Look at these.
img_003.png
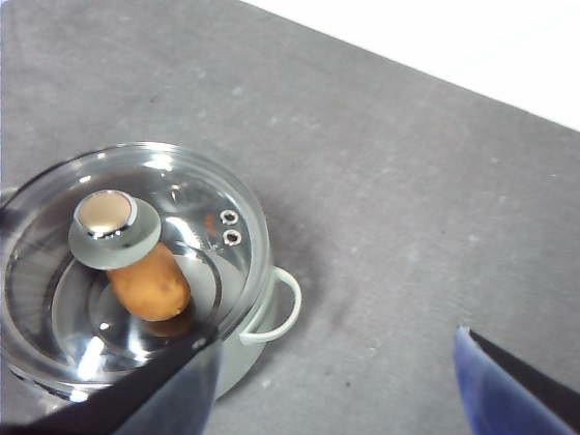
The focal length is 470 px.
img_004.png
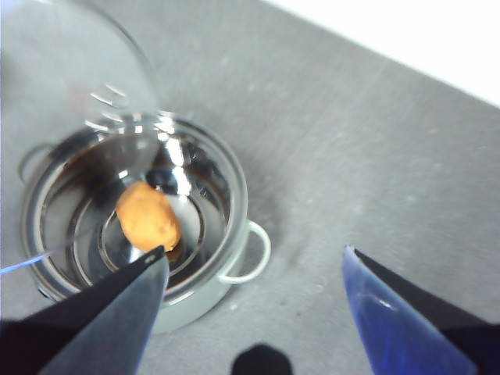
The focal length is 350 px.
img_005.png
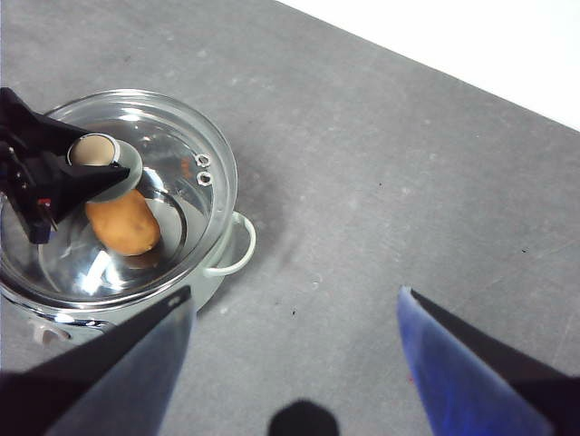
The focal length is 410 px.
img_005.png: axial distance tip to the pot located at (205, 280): 0.25 metres
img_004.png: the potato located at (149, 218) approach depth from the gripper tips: 0.24 metres
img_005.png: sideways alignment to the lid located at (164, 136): left by 0.15 metres
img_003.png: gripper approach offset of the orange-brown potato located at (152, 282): 0.27 metres
